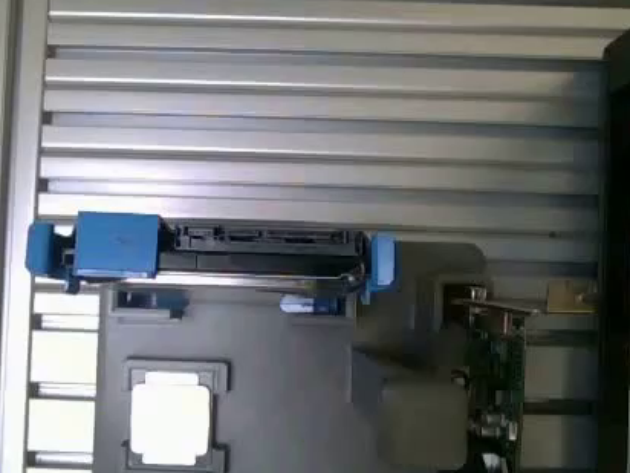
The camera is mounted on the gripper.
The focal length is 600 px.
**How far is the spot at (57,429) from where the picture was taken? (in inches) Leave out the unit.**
12.9

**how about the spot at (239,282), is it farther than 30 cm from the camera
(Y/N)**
N

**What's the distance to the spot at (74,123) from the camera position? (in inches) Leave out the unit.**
13.8

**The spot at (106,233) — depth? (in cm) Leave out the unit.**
18.3

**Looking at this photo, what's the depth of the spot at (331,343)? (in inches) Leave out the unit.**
13.4

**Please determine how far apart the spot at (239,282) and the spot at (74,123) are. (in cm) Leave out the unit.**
21.2

